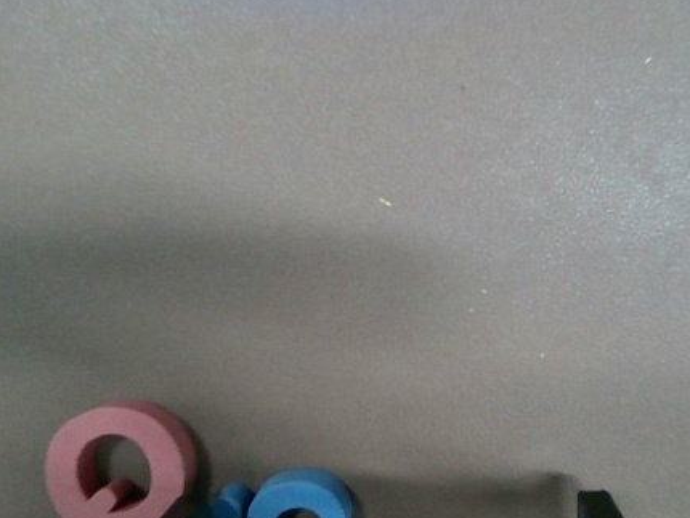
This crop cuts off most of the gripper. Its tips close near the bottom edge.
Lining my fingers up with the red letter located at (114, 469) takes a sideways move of 2.7 in to the left.
